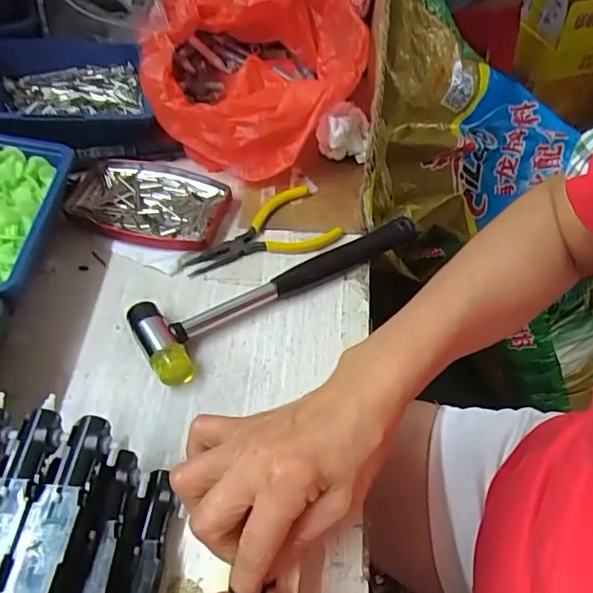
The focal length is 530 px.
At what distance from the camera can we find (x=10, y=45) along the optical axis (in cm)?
50.9

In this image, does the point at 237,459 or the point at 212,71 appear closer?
the point at 237,459

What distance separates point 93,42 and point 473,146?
0.554 m

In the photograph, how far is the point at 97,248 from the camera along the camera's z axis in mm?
438

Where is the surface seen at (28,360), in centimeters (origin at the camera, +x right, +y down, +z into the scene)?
(-18.4, 4.6, 37.9)

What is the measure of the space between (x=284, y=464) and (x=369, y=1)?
471mm

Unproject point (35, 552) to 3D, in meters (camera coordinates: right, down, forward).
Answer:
(-0.119, 0.118, 0.245)

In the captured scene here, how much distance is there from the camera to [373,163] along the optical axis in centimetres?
45.5

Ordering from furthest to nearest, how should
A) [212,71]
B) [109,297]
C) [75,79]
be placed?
1. [212,71]
2. [75,79]
3. [109,297]

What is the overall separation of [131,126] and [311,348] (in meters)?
0.249

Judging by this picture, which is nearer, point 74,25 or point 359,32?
point 359,32

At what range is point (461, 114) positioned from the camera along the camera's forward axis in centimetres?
84.5

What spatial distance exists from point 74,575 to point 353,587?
0.144 m

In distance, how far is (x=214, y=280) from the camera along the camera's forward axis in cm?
41.8

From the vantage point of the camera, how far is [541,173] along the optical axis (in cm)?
84.4

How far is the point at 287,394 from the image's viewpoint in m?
0.355

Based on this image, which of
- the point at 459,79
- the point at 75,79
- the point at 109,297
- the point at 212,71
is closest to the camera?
the point at 109,297

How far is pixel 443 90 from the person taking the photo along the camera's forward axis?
0.769 metres

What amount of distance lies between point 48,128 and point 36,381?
215mm

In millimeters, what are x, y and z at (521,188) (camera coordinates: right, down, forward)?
(370, -175, 855)

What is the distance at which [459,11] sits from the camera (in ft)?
3.590

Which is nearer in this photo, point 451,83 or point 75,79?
point 75,79

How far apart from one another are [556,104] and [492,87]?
88.5 cm
